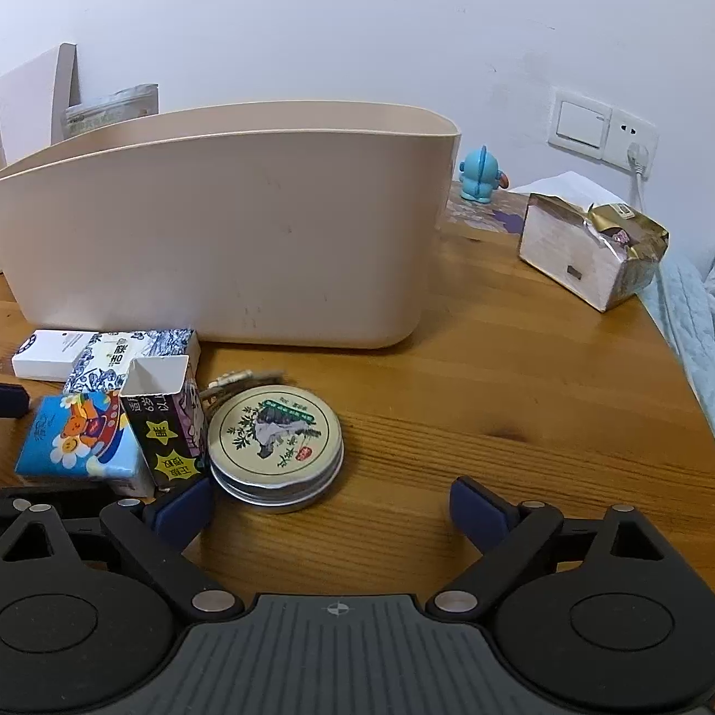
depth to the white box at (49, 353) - 19.8 cm
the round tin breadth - 5.0 cm
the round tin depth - 15.3 cm
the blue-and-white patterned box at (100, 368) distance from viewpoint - 17.9 cm
